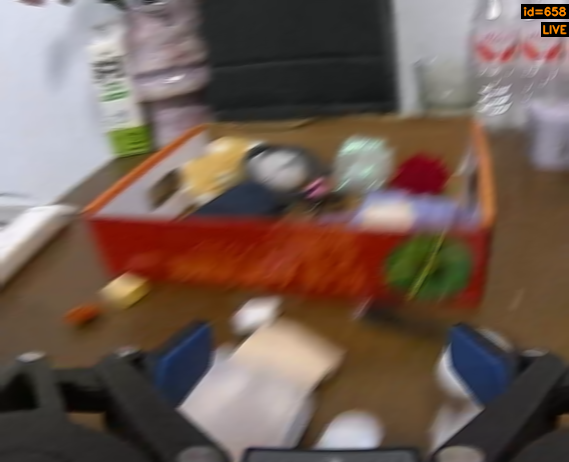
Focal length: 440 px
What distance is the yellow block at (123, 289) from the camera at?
Depth: 0.354 m.
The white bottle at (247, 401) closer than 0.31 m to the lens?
yes
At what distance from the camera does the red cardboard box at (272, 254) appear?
Around 0.306 m.
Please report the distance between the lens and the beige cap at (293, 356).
Roughly 0.267 m from the viewpoint.
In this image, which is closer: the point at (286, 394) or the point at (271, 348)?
It looks like the point at (286, 394) is nearer.
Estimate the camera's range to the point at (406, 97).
Close to 0.603 m.
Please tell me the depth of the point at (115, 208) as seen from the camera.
Somewhere near 0.383 m.
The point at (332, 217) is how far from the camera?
0.409 m from the camera.
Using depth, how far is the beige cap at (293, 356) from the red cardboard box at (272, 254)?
The distance is about 0.074 m.
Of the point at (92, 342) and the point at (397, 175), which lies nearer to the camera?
That would be the point at (92, 342).
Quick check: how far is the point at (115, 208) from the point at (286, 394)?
About 0.251 m apart.
